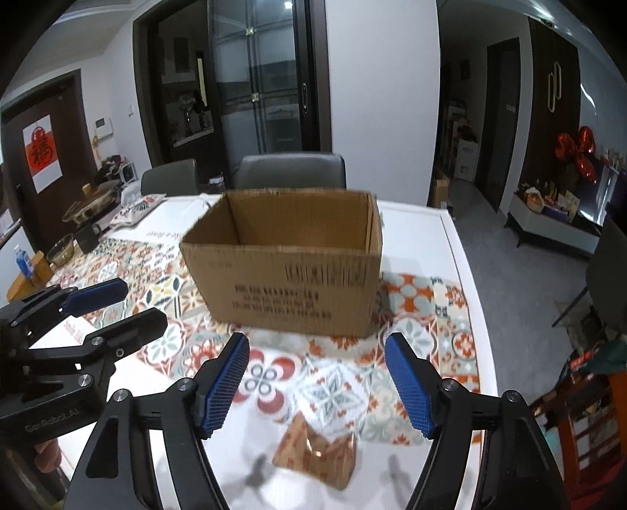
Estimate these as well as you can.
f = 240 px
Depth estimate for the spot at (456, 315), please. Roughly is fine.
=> 33 cm.
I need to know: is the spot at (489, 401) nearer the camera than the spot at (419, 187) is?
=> Yes.
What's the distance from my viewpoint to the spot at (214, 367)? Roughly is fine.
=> 9 cm.
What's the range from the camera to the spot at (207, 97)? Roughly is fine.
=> 254 cm.
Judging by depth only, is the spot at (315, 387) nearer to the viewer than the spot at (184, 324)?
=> Yes.
